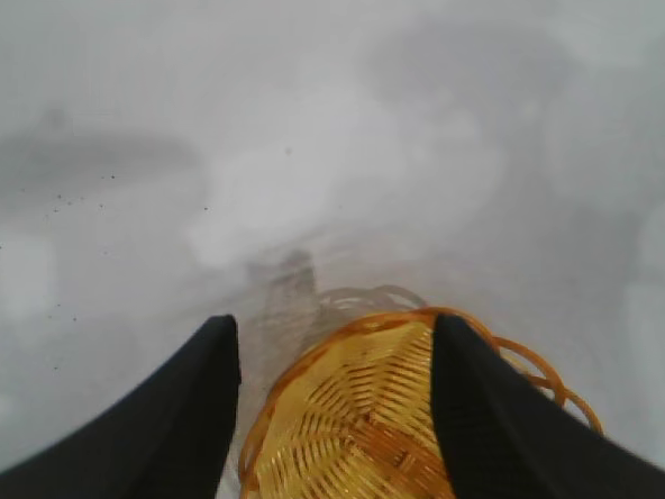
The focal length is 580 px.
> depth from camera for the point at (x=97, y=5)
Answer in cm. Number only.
21.3
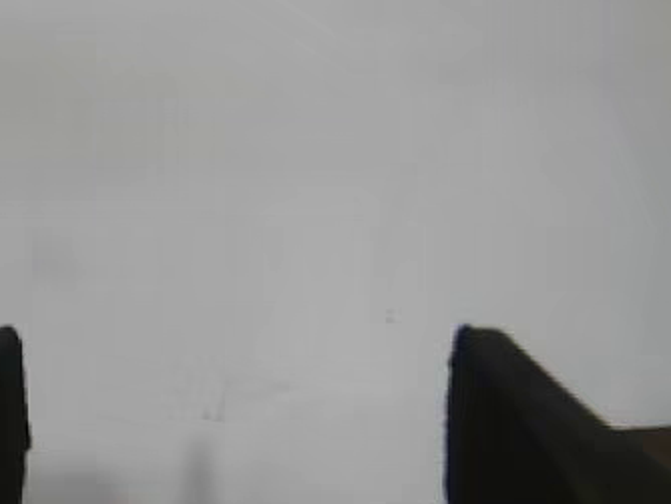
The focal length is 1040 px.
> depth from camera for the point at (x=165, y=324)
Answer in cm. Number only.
36.7
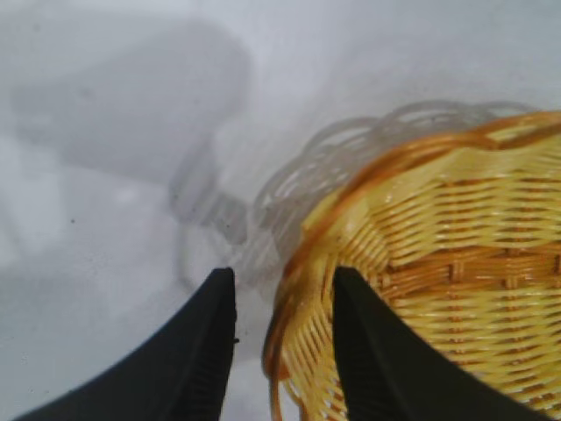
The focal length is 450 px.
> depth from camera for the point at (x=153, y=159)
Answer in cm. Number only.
14.4
